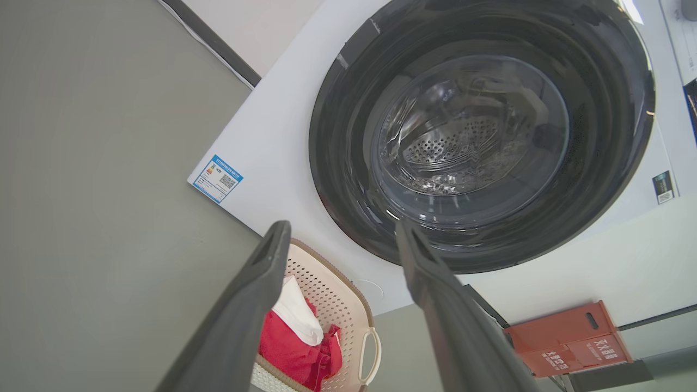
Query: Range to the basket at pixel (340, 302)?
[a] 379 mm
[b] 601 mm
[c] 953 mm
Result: b
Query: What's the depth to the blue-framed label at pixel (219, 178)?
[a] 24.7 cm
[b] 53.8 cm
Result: b
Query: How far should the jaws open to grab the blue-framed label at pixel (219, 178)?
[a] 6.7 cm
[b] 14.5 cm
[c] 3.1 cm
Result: a
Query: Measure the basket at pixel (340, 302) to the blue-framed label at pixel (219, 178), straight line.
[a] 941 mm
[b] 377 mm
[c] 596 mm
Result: b
